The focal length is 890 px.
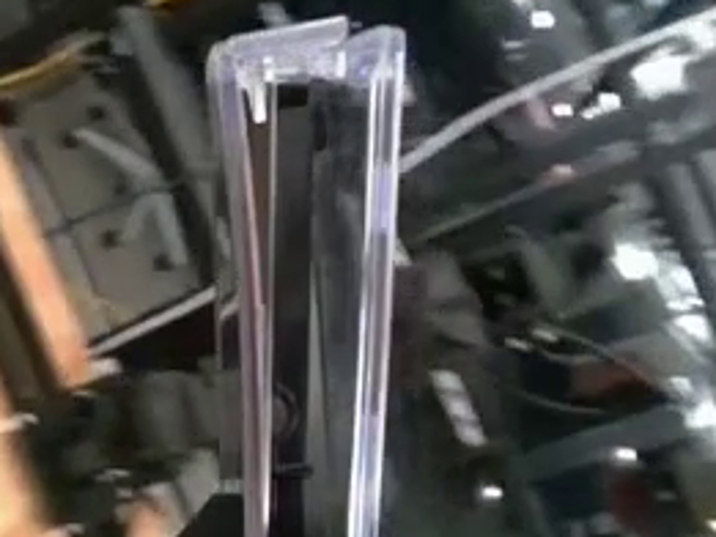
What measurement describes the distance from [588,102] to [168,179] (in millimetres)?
2804

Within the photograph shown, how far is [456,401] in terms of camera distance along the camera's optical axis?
58.8cm

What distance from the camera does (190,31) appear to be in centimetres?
115.8

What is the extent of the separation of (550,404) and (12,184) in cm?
322.9

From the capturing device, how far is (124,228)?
125.21 inches

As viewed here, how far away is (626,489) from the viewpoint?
3805mm

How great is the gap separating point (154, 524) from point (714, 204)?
320.3 cm

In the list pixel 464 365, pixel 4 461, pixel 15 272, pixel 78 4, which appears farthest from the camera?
pixel 78 4

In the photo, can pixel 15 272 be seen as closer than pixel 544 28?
Yes

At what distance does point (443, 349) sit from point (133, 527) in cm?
42.4

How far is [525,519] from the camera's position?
386.0 centimetres

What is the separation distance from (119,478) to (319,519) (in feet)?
2.405

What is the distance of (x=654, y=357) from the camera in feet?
12.435

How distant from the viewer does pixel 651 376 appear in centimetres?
379.6

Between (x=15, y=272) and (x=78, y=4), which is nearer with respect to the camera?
(x=15, y=272)

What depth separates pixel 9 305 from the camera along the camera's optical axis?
80.1cm

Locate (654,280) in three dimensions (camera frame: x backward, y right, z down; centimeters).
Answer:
(-376.9, 111.3, 6.3)

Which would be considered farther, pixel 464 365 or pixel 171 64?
pixel 171 64

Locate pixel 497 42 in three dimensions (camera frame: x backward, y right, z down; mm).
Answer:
(-3633, 494, -838)

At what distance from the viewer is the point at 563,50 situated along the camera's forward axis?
3592 mm

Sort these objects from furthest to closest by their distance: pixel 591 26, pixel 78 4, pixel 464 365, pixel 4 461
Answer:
1. pixel 591 26
2. pixel 78 4
3. pixel 4 461
4. pixel 464 365

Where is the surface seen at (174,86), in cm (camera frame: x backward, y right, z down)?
(-112.3, -23.2, -22.9)

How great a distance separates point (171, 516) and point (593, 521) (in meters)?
3.179
